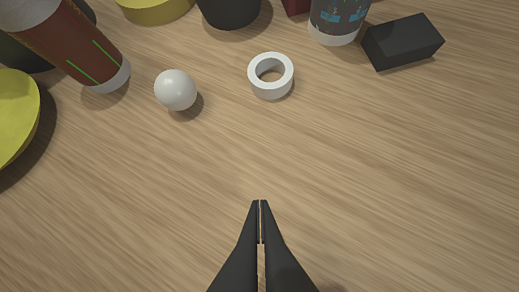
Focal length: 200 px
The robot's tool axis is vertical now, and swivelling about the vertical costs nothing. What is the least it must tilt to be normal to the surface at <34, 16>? roughly 90°
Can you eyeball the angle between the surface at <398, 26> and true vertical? roughly 90°
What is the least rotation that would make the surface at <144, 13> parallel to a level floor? roughly 90°
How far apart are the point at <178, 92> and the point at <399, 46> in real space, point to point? roughly 22.5 cm
